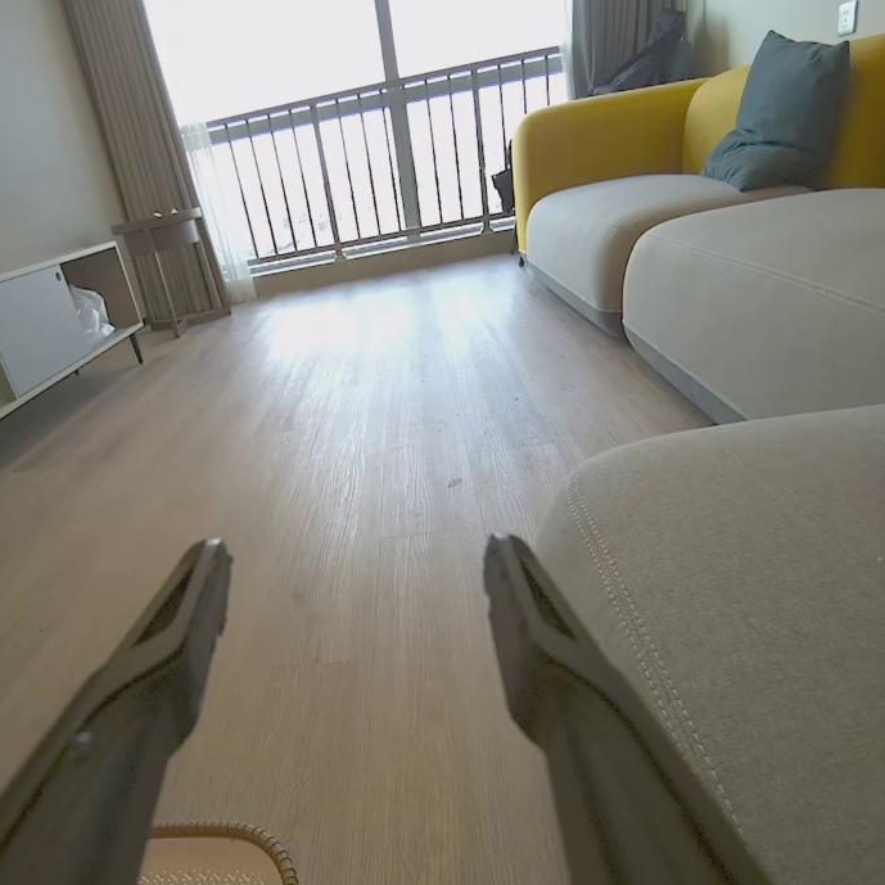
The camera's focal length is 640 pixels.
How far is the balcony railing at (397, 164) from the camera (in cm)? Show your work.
Physical size ~ 77.2 cm
Edges: (381, 84), (412, 237)
Size in the image = sqrt((412 - 381)**2 + (237 - 84)**2) = 156 px
Distance from the camera = focal length * physical size / size in the image = 640 * 77.2 / 156 = 316.7 cm
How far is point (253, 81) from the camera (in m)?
3.232
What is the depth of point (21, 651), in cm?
102.4
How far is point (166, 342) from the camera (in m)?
2.917
